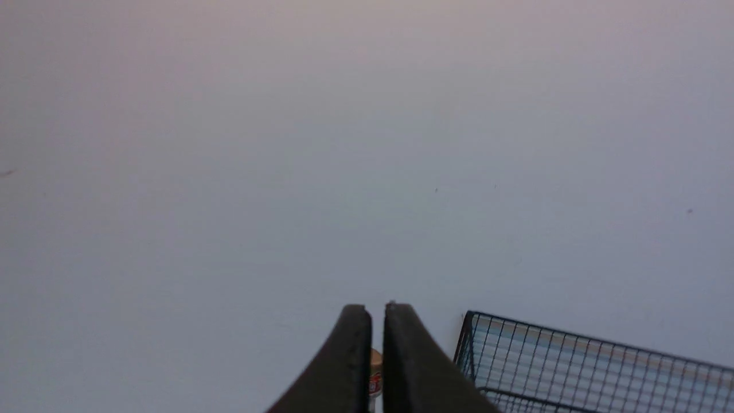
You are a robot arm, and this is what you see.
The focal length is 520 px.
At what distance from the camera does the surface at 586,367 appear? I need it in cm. 56.2 centimeters
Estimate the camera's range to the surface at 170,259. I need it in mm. 541 millimeters
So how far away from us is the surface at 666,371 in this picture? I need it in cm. 56.5 centimeters
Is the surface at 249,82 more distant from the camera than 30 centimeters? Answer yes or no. yes
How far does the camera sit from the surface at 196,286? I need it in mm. 544 millimeters
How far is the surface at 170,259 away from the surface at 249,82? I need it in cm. 20.1 centimeters
